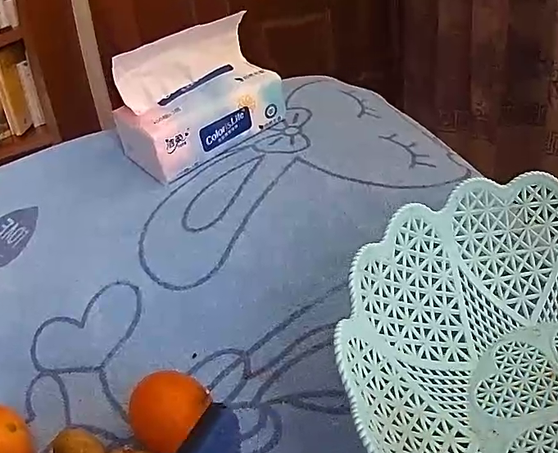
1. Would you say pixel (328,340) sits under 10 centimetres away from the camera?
no
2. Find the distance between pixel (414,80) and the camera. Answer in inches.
~40.5 inches
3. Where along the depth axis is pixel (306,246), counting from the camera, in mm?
~300 millimetres
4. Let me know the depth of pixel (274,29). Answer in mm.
~1208 millimetres
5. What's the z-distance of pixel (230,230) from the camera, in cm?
~32.4 centimetres
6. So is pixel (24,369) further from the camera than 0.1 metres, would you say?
yes
